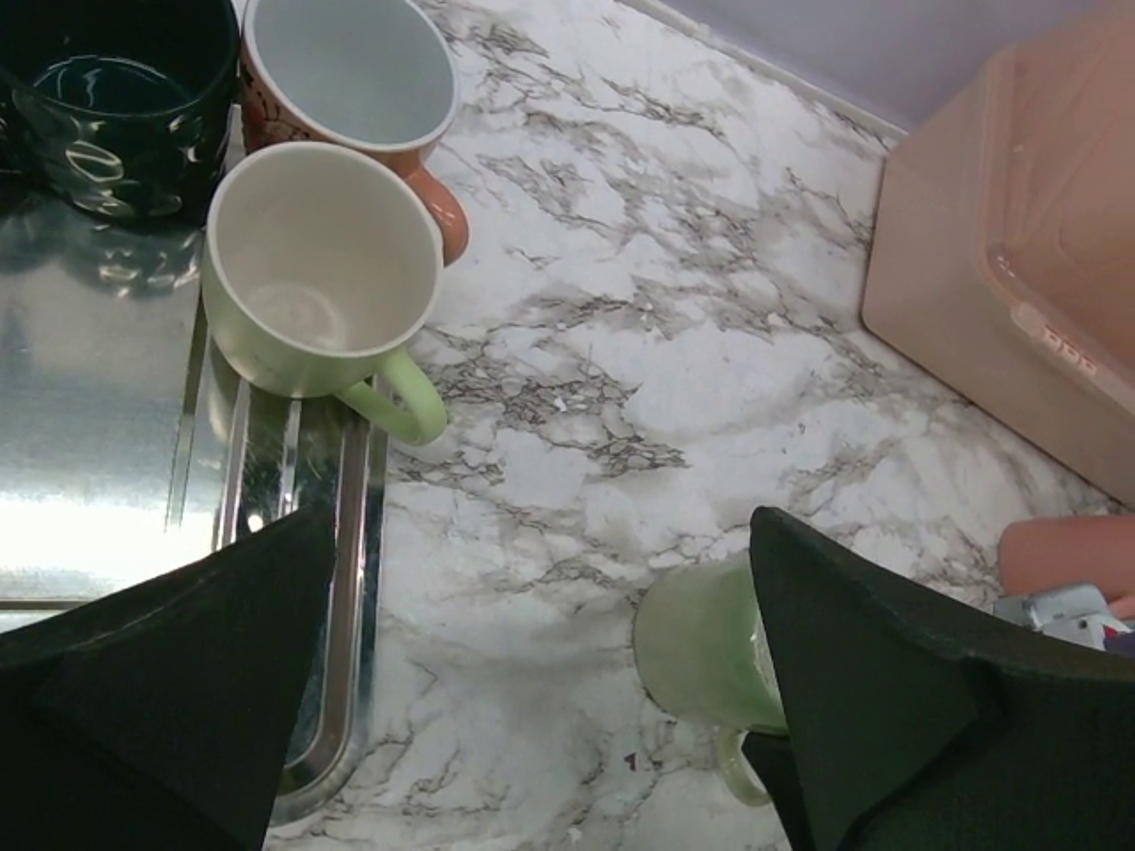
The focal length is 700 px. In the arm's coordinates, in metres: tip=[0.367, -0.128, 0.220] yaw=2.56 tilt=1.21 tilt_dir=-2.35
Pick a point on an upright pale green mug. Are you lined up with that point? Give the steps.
Upright pale green mug: pixel (328, 266)
Where the gripper would land if lowered straight down: (354, 584)
Gap right in the picture ≈ -0.029 m
Gap up in the picture ≈ 0.145 m
Picture right, in the arm's axes = (cos(yaw), sin(yaw)) = (cos(2.56), sin(2.56)) = (-0.836, 0.549)
Picture up, in the arm's axes = (-sin(yaw), cos(yaw)) = (-0.549, -0.836)
Move = gap right × picture right + gap up × picture up = -0.029 × (-0.836, 0.549) + 0.145 × (-0.549, -0.836) = (-0.055, -0.137) m
Target = tip + move = (0.367, -0.128) + (-0.055, -0.137) = (0.312, -0.265) m
Distance to move = √((-0.055)² + (-0.137)²) = 0.148 m
Lined up (within 0.02 m)? 0.148 ≥ 0.02, so no
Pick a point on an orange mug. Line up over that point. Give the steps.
Orange mug: pixel (346, 80)
Where the gripper would land if lowered straight down: (354, 584)
Gap right in the picture ≈ -0.038 m
Gap up in the picture ≈ 0.201 m
Picture right, in the arm's axes = (cos(yaw), sin(yaw)) = (cos(2.56), sin(2.56)) = (-0.836, 0.549)
Picture up, in the arm's axes = (-sin(yaw), cos(yaw)) = (-0.549, -0.836)
Move = gap right × picture right + gap up × picture up = -0.038 × (-0.836, 0.549) + 0.201 × (-0.549, -0.836) = (-0.079, -0.189) m
Target = tip + move = (0.367, -0.128) + (-0.079, -0.189) = (0.288, -0.317) m
Distance to move = √((-0.079)² + (-0.189)²) = 0.205 m
Lined up to begin with (within 0.02 m)? 0.205 ≥ 0.02, so no
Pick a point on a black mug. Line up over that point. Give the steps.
Black mug: pixel (116, 71)
Where the gripper would land if lowered straight down: (354, 584)
Gap right in the picture ≈ -0.128 m
Gap up in the picture ≈ 0.221 m
Picture right, in the arm's axes = (cos(yaw), sin(yaw)) = (cos(2.56), sin(2.56)) = (-0.836, 0.549)
Picture up, in the arm's axes = (-sin(yaw), cos(yaw)) = (-0.549, -0.836)
Move = gap right × picture right + gap up × picture up = -0.128 × (-0.836, 0.549) + 0.221 × (-0.549, -0.836) = (-0.014, -0.255) m
Target = tip + move = (0.367, -0.128) + (-0.014, -0.255) = (0.353, -0.383) m
Distance to move = √((-0.014)² + (-0.255)²) = 0.255 m
Lined up to begin with (within 0.02 m)? 0.255 ≥ 0.02, so no
